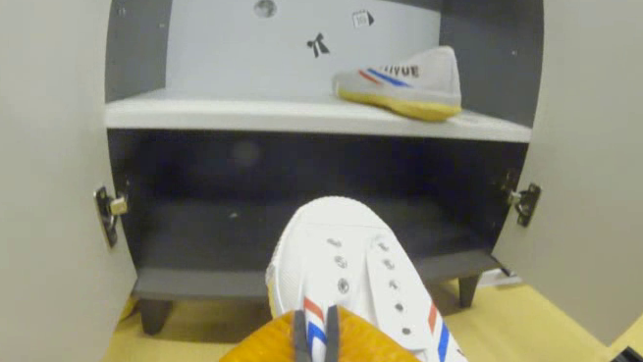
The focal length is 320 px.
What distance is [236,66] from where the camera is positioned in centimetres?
34.9

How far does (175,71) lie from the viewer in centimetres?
33.0

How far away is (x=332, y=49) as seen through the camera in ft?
1.20

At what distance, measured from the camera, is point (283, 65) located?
1.187 ft

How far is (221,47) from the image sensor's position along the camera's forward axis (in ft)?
1.09

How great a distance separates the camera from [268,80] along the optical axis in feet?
1.20
